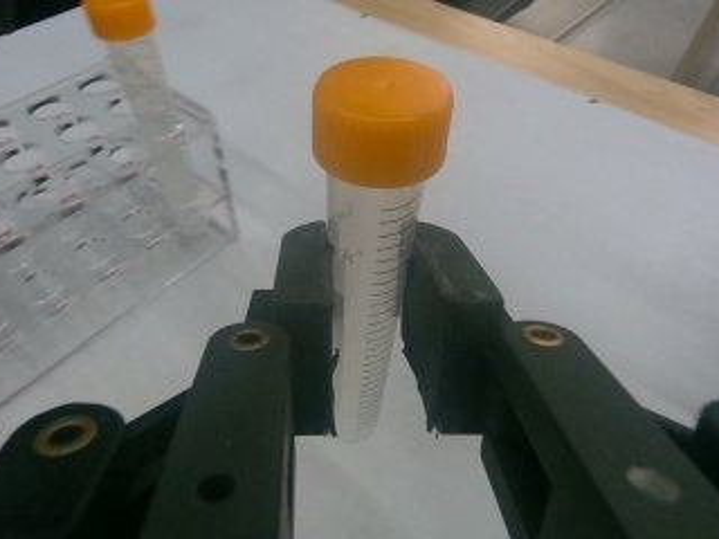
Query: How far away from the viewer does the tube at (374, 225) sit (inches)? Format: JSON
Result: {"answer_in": 2.9}
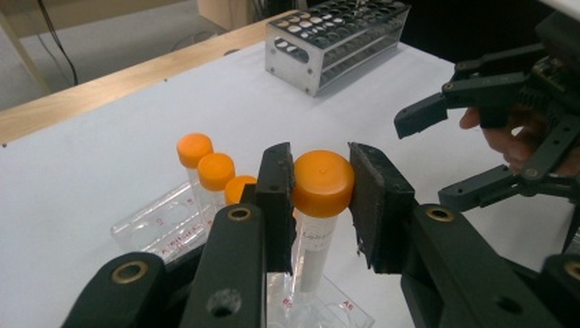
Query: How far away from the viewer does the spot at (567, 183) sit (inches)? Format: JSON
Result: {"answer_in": 6.1}
